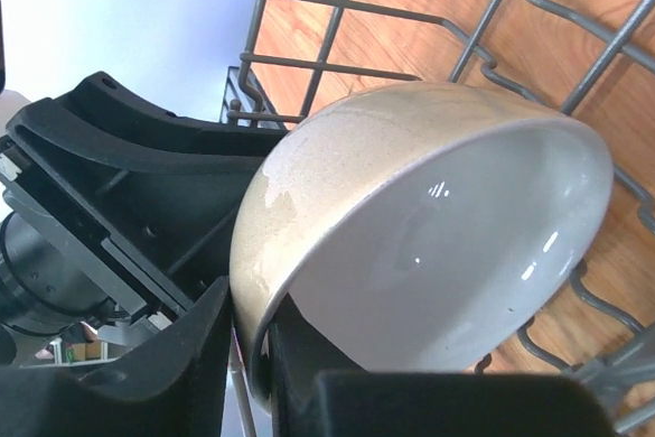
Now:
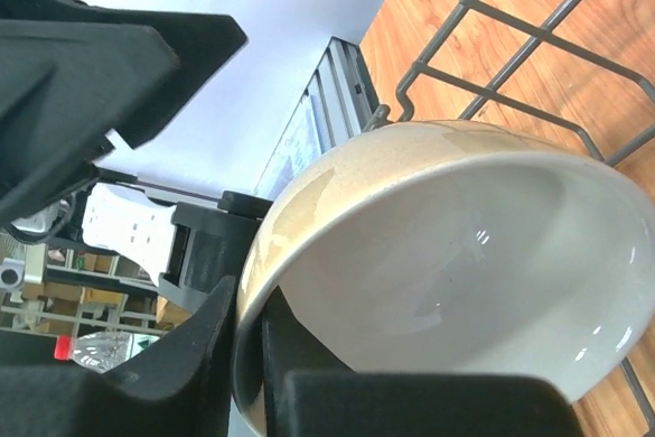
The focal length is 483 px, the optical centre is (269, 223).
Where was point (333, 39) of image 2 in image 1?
[230, 69]
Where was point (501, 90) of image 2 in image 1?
[358, 67]
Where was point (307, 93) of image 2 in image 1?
hidden
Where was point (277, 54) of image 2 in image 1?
[182, 95]
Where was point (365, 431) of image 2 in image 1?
on the gripper
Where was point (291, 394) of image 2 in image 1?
on the gripper
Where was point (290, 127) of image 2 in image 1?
hidden
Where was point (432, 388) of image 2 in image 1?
on the gripper
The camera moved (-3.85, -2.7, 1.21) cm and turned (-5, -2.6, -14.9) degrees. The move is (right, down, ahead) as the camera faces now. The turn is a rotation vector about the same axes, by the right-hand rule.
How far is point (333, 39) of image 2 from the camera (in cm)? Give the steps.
Match in image 1: (230, 69)
Lens distortion: small
Without the rotation = (230, 69) rotated by (5, 2.6, 14.9) degrees = (299, 19)
Shift in x = 299 - 333 = -34 px
Pixels from centre = 299 - 269 = 30 px
Depth = (focal length * move right - pixels from centre * move ahead) / shift = (483 * (-3.85) - 30 * 1.21) / (-34) = (-1859.55 - 36.3) / (-34) = -1895.85 / (-34) = 55.8 cm
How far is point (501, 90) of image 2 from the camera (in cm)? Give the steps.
Match in image 1: (358, 67)
Lens distortion: small
Without the rotation = (358, 67) rotated by (5, 2.6, 14.9) degrees = (428, 50)
Shift in x = 428 - 501 = -73 px
Pixels from centre = 428 - 269 = 159 px
Depth = (focal length * move right - pixels from centre * move ahead) / shift = (483 * (-3.85) - 159 * 1.21) / (-73) = (-1859.55 - 192.39) / (-73) = -2051.94 / (-73) = 28.1 cm
